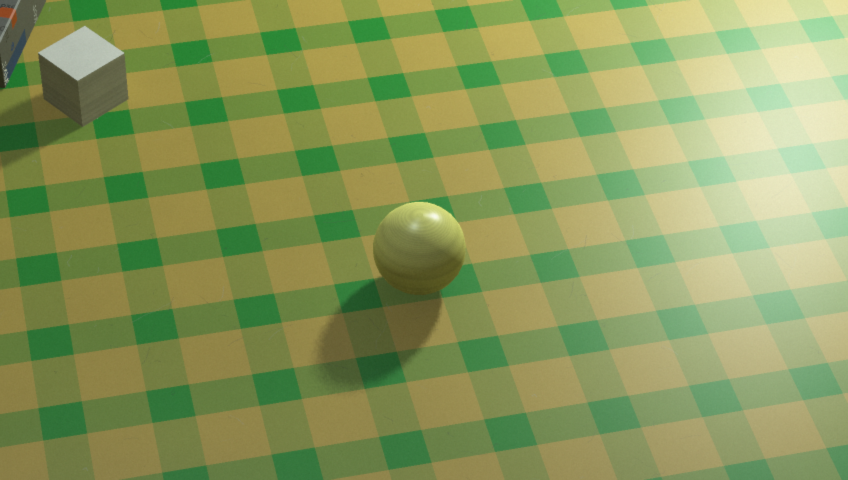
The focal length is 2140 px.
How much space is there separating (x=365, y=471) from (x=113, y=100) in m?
0.249

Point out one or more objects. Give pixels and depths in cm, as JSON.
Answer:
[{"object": "block", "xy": [83, 76], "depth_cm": 98.0}]

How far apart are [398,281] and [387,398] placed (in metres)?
0.053

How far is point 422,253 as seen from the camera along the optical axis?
899mm

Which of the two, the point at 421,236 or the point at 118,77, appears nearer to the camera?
the point at 421,236

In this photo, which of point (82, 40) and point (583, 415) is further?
point (82, 40)

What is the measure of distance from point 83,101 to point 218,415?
7.55 inches

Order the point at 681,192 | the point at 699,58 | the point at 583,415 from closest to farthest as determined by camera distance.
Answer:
the point at 583,415 → the point at 681,192 → the point at 699,58

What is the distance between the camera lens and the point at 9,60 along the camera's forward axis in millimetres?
1015

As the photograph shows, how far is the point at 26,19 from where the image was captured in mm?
1034

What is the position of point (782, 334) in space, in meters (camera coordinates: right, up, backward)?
(0.153, -0.040, -0.916)

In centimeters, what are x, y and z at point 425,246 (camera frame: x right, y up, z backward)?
(0.1, -0.3, -89.9)

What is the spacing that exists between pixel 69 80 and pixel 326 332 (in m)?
0.181

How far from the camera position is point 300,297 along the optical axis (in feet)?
3.029

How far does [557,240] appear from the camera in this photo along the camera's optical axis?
95.3 cm

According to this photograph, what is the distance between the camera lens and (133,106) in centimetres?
100.9

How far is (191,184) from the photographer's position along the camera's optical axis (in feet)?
3.189

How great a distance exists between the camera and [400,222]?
0.904 meters
